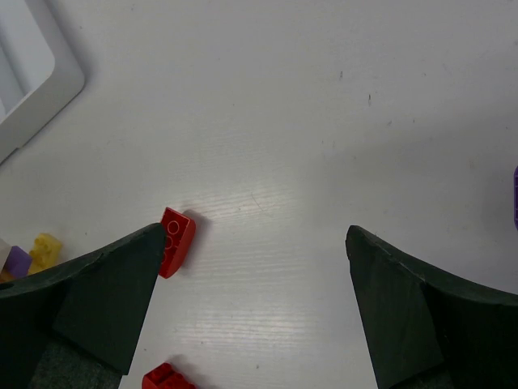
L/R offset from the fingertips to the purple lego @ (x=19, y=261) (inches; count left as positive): 10
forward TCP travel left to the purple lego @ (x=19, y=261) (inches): 3
